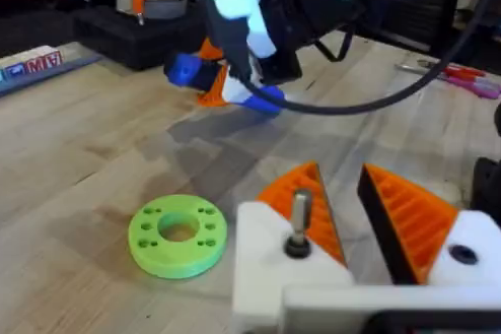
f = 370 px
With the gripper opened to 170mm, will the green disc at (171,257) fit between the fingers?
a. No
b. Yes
b. Yes
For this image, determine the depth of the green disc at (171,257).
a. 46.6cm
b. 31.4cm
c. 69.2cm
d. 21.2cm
b. 31.4cm
